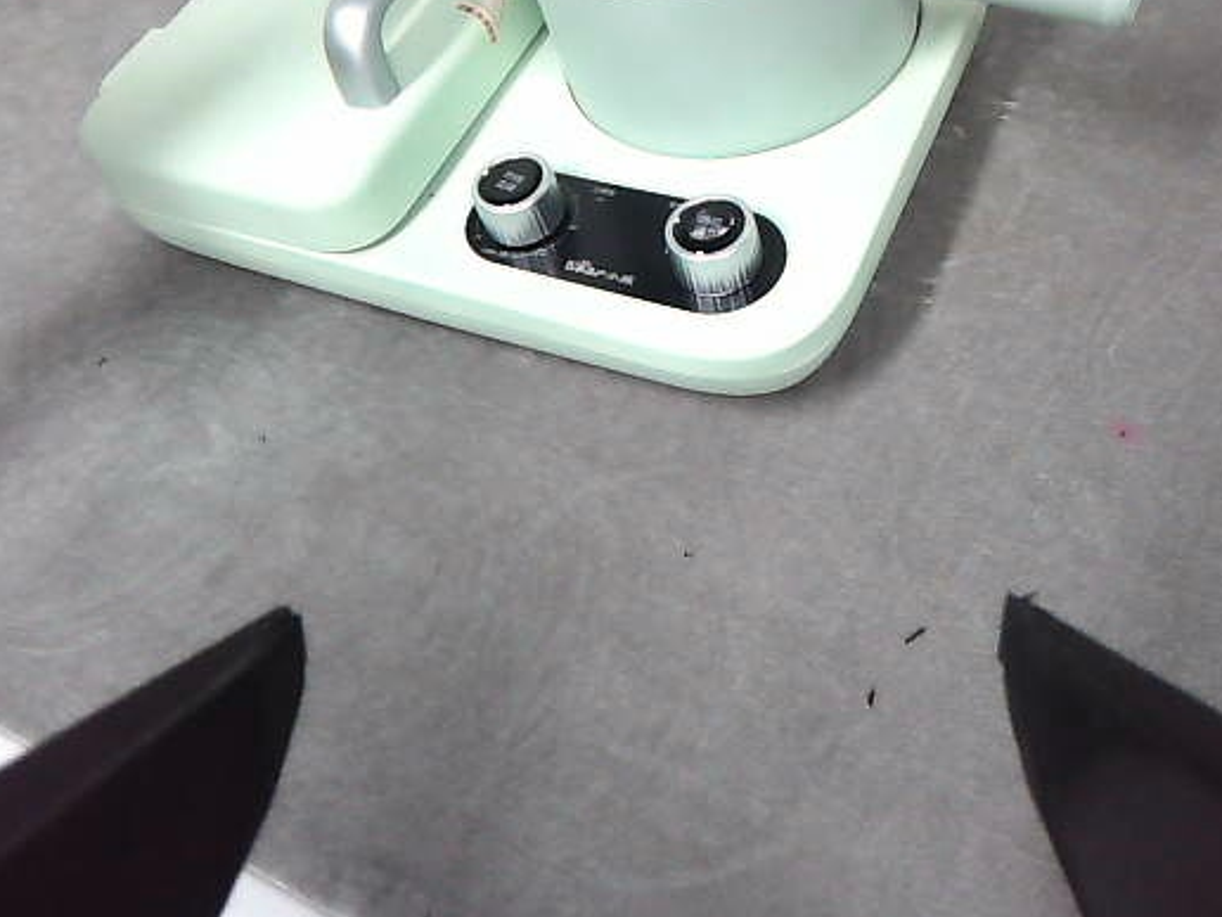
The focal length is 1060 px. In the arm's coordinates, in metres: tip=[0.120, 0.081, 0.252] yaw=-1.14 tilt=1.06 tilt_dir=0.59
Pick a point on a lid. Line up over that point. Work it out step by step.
Lid: at (223, 126)
Going straight down, the gripper lands: below the image
Offset right in the image ≈ -0.219 m
Offset up in the image ≈ 0.310 m
Image right, in the arm's axes = (cos(yaw), sin(yaw)) = (cos(-1.14), sin(-1.14)) = (0.418, -0.909)
Image up, in the arm's axes = (-sin(yaw), cos(yaw)) = (0.909, 0.418)
Move = offset right × image right + offset up × image up = -0.219 × (0.418, -0.909) + 0.310 × (0.909, 0.418) = (0.190, 0.329) m
New position = tip + move = (0.120, 0.081) + (0.190, 0.329) = (0.310, 0.410) m
Distance to move = √(0.190² + 0.329²) = 0.380 m
Lined up to begin with (within 0.02 m)? 0.380 ≥ 0.02, so no
